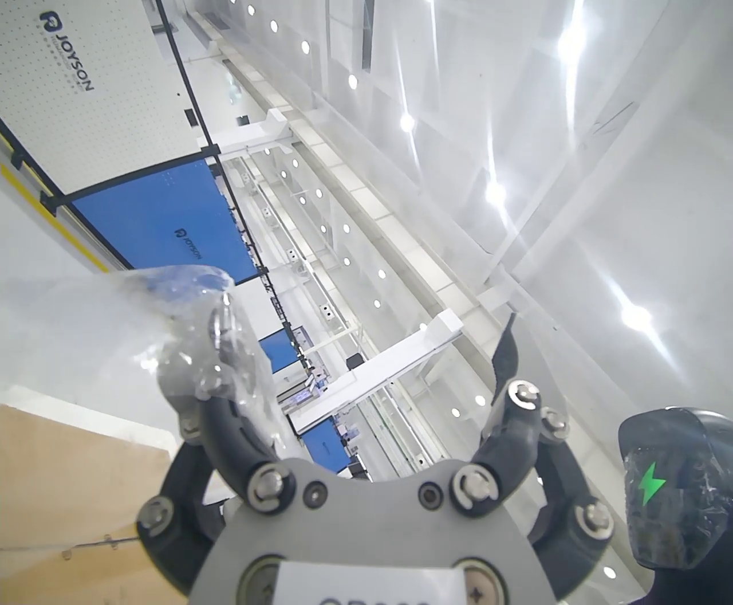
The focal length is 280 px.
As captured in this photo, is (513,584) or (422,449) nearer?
(513,584)

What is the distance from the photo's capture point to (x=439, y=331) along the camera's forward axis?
5.891 meters

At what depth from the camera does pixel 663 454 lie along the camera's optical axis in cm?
34.2

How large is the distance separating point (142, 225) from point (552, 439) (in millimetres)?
2782

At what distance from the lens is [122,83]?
1.383 meters

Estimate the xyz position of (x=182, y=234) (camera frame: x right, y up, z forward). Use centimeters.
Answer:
(-164.0, 58.4, 228.9)

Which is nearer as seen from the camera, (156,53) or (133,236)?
(156,53)

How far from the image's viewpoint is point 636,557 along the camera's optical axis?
12.42 inches

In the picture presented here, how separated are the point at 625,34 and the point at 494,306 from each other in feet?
13.655

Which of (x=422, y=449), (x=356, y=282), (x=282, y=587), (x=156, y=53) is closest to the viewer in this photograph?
(x=282, y=587)

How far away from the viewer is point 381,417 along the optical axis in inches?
285.12

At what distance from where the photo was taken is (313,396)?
6.462 m

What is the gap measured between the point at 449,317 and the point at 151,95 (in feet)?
17.682

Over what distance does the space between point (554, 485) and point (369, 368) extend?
6411 mm

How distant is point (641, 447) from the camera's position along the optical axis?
385 mm

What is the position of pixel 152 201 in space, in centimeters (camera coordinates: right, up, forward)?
(-165.7, 75.0, 196.0)

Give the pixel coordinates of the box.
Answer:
(68, 488)

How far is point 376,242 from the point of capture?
22.188ft
